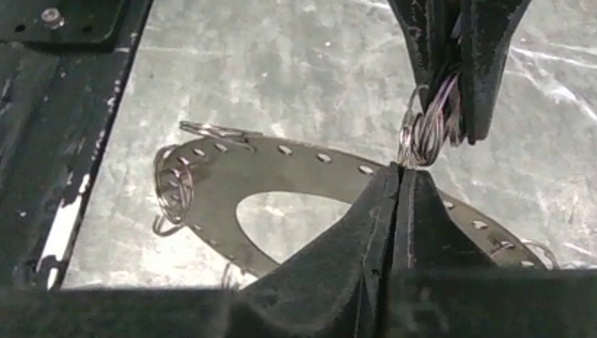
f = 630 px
Depth reading at the surface at x=192, y=248, in centimetres? Tell me briefly.
About 34.1 centimetres from the camera.
Depth reading at the surface at x=548, y=26, in centimetres? Answer in a sentence.
That's 38.9 centimetres.
Give the depth of the surface at x=109, y=112 relative to the camera. [centimetres] Answer in a sentence.
It's about 39.1 centimetres away.
